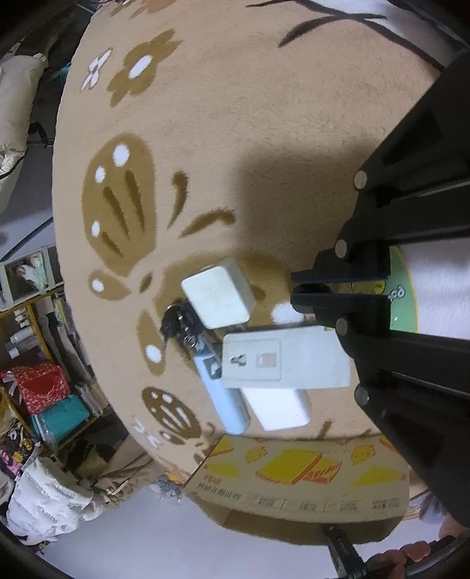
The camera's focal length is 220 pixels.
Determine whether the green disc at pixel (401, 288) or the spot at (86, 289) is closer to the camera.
the green disc at pixel (401, 288)
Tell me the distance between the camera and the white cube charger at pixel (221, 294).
about 17.5 centimeters
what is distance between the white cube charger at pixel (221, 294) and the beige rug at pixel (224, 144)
about 12.2 centimeters
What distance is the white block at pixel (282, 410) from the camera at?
about 18.6 centimeters
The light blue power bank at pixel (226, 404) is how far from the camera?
about 21.5 centimeters
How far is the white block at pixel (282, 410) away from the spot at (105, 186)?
about 31.3 centimeters
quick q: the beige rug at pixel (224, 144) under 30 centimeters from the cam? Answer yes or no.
yes
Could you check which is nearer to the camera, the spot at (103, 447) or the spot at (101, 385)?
the spot at (101, 385)
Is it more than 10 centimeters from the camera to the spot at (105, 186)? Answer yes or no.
yes
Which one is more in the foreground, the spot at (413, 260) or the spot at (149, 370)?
the spot at (413, 260)
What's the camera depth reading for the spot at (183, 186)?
about 17.6 centimeters
